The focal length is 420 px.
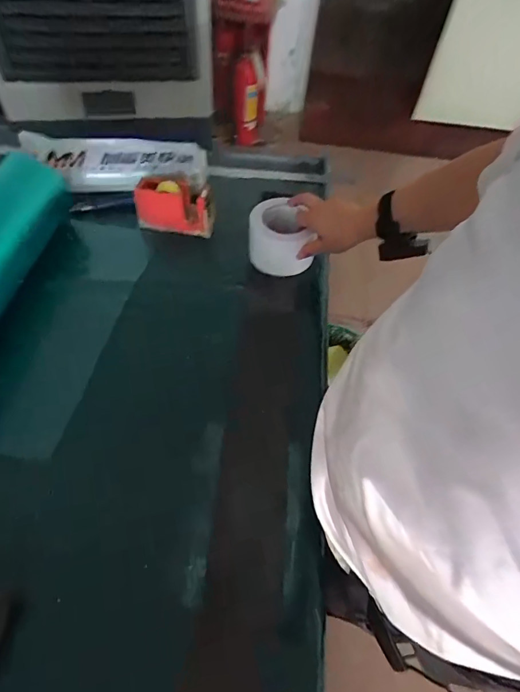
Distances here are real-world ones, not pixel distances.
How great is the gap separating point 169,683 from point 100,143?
2.943 feet

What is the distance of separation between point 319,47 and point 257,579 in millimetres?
2316

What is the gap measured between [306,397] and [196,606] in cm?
36.5

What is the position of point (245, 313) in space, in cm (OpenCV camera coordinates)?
(-2.4, -5.5, 72.5)

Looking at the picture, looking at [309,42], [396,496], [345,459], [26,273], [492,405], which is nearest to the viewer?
[492,405]

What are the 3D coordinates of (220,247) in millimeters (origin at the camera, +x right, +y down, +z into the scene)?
(-72, -181, 779)

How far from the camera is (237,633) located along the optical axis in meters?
0.644

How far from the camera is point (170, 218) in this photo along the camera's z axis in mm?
764

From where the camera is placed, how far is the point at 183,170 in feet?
2.670

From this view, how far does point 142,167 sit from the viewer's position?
0.786 meters

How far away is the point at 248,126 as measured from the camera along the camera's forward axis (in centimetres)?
212.4

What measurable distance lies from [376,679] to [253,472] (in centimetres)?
78.5

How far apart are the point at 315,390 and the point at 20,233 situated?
0.551 meters

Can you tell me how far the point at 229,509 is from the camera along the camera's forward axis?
68.7 cm

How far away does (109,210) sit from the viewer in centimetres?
81.0

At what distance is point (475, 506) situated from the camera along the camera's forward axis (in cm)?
22.7

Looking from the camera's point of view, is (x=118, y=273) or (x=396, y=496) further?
(x=118, y=273)

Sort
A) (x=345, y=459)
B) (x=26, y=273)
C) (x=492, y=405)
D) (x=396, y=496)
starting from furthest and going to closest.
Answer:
(x=26, y=273)
(x=345, y=459)
(x=396, y=496)
(x=492, y=405)

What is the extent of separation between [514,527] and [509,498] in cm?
1.3

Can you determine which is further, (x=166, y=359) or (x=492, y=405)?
(x=166, y=359)

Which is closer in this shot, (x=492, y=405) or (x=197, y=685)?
(x=492, y=405)

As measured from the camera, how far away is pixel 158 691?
1.953 feet

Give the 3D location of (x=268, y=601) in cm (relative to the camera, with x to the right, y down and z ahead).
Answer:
(1.3, 40.2, 66.7)
